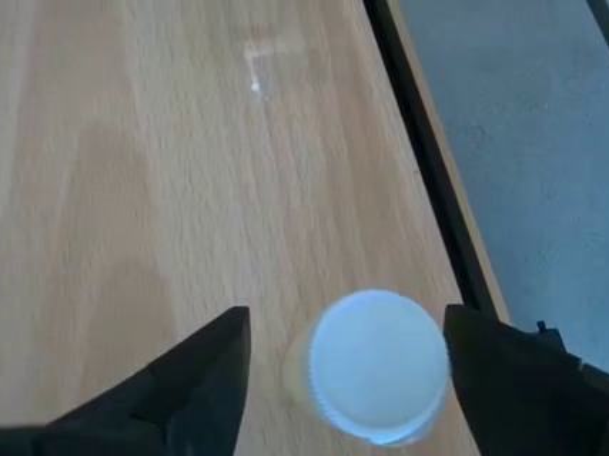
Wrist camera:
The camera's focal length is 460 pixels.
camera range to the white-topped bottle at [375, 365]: 8.2 cm
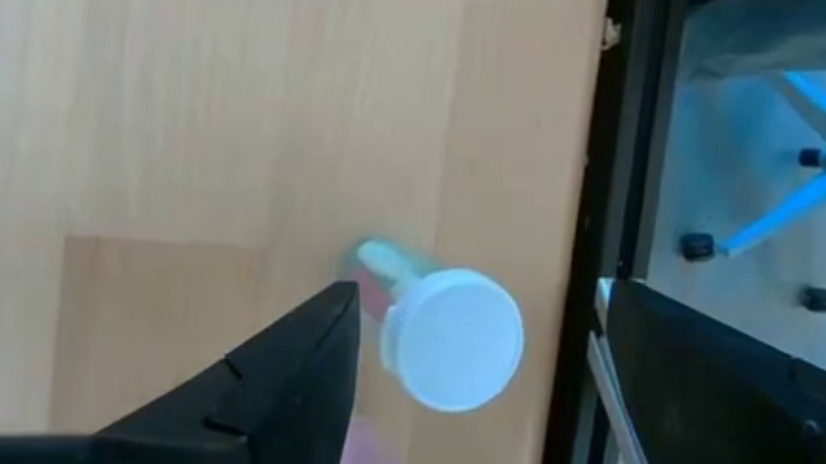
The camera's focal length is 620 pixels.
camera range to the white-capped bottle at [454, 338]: 11.6 cm
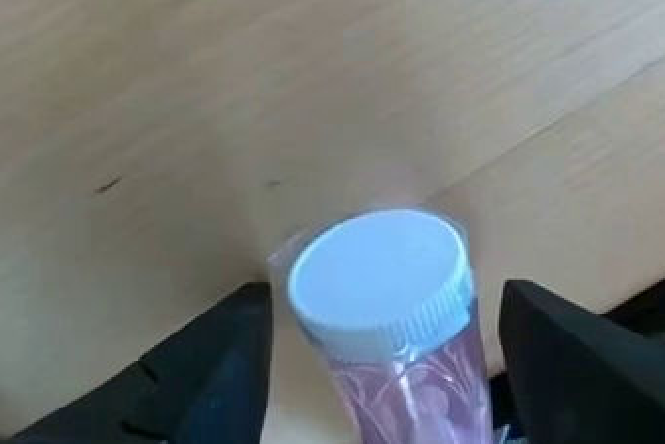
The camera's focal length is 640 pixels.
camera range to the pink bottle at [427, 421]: 10.9 cm
